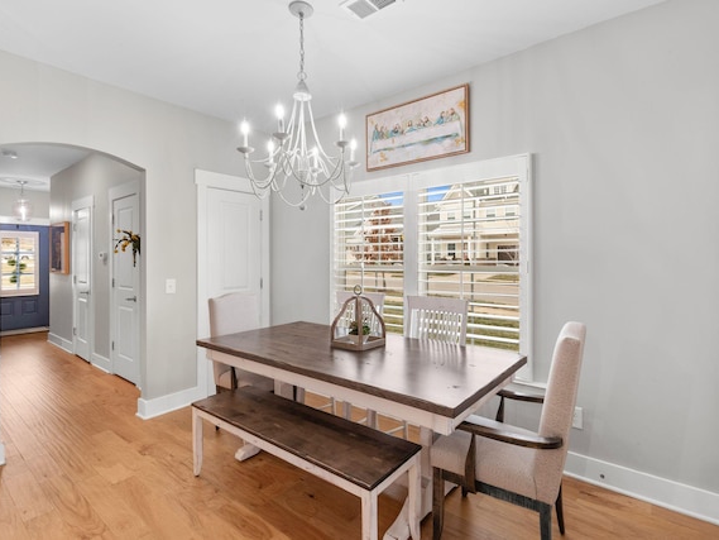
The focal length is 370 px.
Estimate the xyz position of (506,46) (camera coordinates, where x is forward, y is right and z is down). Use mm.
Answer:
(2466, 999, -1518)

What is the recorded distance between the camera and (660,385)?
2008mm

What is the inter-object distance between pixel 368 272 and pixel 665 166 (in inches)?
89.1

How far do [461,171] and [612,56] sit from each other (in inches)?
43.5

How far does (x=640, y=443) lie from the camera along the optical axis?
2.06 meters

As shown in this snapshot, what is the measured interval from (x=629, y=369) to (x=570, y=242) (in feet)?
2.72

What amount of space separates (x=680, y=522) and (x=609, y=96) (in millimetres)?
2381

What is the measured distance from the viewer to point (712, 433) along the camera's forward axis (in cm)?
187

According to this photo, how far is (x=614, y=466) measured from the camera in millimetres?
2135

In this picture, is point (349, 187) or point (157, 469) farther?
point (349, 187)

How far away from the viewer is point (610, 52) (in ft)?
7.06

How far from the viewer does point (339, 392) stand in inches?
69.4

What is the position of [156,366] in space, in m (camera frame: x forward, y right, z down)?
(3.41, -1.82, 0.86)

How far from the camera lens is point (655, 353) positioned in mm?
2024

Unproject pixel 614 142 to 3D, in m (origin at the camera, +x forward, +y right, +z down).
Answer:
(2.14, 1.53, -0.76)

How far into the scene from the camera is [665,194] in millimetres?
1986

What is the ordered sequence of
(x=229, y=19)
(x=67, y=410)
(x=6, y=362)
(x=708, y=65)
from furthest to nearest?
(x=6, y=362), (x=67, y=410), (x=229, y=19), (x=708, y=65)

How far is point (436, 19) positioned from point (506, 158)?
986mm

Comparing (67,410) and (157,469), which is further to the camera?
(67,410)

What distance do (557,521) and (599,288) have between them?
1.30 meters

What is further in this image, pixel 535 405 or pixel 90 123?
pixel 90 123

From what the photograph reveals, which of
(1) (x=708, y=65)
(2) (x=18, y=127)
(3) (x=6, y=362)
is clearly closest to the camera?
(1) (x=708, y=65)

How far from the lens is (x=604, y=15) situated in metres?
2.13
